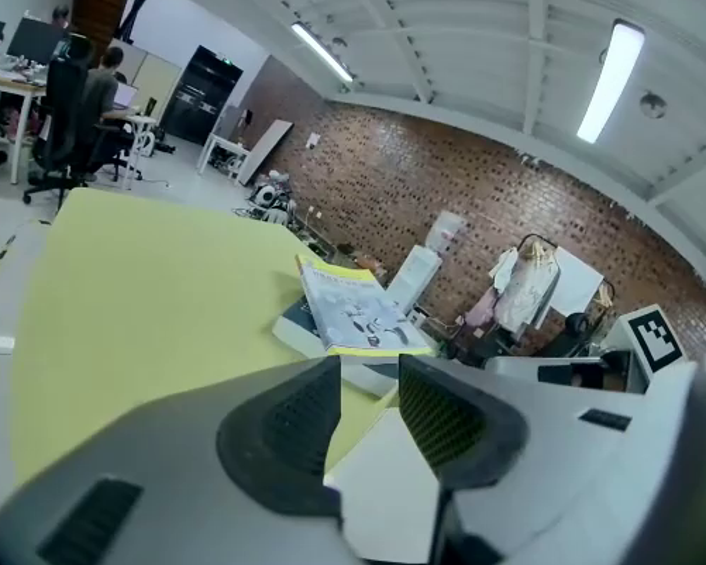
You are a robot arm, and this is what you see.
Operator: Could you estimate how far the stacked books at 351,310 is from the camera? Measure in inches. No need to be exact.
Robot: 14
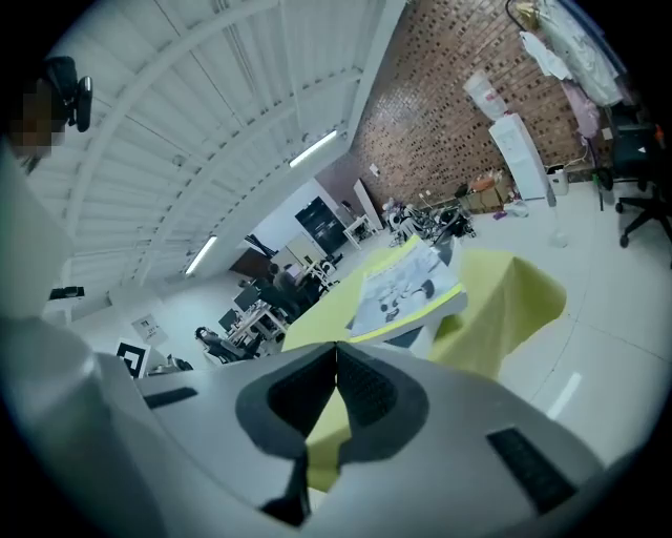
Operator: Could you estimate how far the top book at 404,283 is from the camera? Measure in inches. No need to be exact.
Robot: 11
